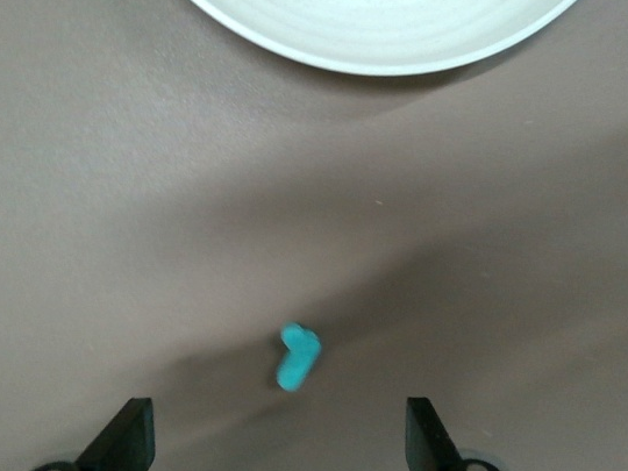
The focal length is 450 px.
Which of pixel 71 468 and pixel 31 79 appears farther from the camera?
pixel 31 79

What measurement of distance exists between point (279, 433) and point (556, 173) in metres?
0.164

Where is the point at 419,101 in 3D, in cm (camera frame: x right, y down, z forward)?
(4.2, -5.4, 18.1)

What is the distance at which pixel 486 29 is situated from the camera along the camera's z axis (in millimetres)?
164

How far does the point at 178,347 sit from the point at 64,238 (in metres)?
0.063

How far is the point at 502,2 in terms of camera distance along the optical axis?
166 millimetres

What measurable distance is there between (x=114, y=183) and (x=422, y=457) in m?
0.145

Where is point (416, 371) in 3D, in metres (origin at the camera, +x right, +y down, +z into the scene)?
(0.046, 0.061, 0.200)

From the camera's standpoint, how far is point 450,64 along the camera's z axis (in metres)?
0.154

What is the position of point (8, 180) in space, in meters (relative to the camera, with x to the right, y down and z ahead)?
(-0.117, -0.021, 0.170)

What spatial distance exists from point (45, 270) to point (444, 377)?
17.4cm

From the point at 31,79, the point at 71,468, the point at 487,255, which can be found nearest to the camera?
the point at 71,468

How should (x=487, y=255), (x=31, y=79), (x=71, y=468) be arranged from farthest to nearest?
(x=487, y=255)
(x=31, y=79)
(x=71, y=468)

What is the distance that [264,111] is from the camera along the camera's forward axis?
0.176 m

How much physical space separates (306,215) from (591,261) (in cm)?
12.9

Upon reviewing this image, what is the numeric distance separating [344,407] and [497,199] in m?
0.112

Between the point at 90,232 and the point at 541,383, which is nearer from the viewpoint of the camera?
the point at 90,232

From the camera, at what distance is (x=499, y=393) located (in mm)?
206

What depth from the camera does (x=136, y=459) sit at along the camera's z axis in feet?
0.444

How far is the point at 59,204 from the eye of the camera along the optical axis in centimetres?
17.3

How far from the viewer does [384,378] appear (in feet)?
0.653

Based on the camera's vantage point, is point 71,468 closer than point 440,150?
Yes

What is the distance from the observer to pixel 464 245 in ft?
0.633
